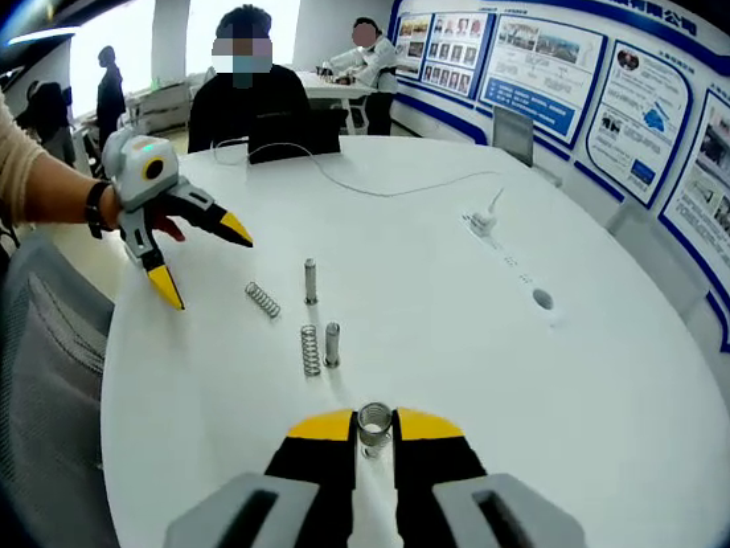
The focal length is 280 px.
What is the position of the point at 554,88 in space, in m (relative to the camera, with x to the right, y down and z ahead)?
(1.466, -1.479, 1.443)

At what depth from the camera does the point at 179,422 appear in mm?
186

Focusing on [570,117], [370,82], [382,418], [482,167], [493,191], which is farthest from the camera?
[370,82]

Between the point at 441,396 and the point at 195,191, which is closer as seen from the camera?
the point at 441,396

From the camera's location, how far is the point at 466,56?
217.1cm

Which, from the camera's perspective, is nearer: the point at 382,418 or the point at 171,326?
the point at 382,418

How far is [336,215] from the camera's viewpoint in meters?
0.447

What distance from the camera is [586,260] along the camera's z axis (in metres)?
0.479

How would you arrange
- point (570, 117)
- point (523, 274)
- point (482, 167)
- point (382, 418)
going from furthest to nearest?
point (570, 117)
point (482, 167)
point (523, 274)
point (382, 418)

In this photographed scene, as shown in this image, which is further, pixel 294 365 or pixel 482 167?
pixel 482 167

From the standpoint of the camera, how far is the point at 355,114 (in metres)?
2.131

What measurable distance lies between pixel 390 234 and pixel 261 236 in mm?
194

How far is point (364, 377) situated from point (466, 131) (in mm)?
3028

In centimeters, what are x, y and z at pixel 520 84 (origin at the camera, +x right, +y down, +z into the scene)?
(133.2, -167.4, 173.9)

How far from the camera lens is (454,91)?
2.533m

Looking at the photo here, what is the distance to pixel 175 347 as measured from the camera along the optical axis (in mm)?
240

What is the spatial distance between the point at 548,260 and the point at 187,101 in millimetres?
4616

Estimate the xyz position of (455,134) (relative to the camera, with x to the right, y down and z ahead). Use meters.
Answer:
(0.997, -1.567, 2.730)

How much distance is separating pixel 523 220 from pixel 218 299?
59.4 cm

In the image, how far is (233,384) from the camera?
0.227m

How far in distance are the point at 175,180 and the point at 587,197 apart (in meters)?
2.279

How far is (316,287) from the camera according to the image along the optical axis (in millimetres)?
328

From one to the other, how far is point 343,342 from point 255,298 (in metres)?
0.109
